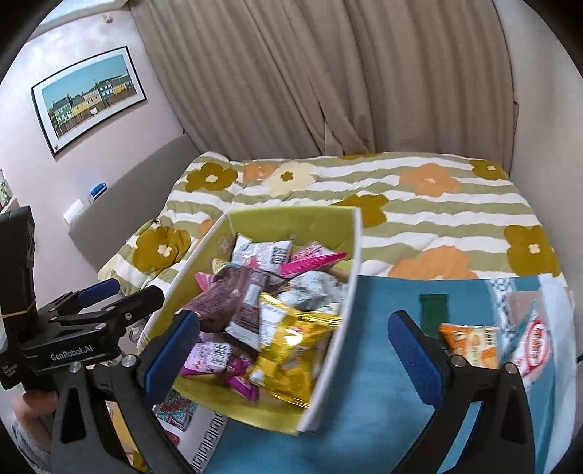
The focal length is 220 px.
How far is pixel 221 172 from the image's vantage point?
1181 mm

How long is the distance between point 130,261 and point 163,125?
97.4 cm

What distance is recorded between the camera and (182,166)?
1273 mm

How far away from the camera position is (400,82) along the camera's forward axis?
81.8 centimetres

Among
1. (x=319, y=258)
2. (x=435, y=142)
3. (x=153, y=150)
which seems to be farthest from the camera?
(x=153, y=150)

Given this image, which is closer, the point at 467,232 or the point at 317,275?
the point at 317,275

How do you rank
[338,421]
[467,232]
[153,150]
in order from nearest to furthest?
[338,421] < [467,232] < [153,150]

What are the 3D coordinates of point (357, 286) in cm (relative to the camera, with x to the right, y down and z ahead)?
(11.0, 6.3, 36.0)

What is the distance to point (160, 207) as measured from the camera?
44.86 inches

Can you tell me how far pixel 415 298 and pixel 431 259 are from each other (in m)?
0.321

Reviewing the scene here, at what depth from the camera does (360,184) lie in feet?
2.924

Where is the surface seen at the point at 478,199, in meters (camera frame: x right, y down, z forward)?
(0.723, -0.192, 0.627)

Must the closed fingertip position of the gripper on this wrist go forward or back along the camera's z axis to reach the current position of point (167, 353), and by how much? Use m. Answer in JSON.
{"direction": "back", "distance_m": 0.052}

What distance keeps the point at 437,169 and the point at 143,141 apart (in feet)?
5.352

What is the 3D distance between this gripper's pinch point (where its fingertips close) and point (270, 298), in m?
0.106

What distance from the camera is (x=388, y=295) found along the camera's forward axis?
33.1cm

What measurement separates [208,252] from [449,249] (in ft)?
2.094

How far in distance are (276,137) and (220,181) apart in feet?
1.597

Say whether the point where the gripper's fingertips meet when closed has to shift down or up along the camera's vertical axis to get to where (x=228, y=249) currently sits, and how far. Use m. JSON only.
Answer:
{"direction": "up", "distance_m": 0.036}

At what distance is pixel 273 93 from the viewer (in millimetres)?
1081

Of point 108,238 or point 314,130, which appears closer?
point 108,238

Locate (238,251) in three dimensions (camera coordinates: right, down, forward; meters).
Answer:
(-0.097, 0.004, 0.392)

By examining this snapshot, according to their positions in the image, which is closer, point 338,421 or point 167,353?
point 167,353

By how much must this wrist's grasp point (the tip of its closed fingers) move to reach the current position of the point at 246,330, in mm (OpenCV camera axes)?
(-51, 52, 99)

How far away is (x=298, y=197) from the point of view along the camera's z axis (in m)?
0.949

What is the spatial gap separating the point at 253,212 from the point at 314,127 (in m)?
1.009

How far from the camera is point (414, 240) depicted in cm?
60.9
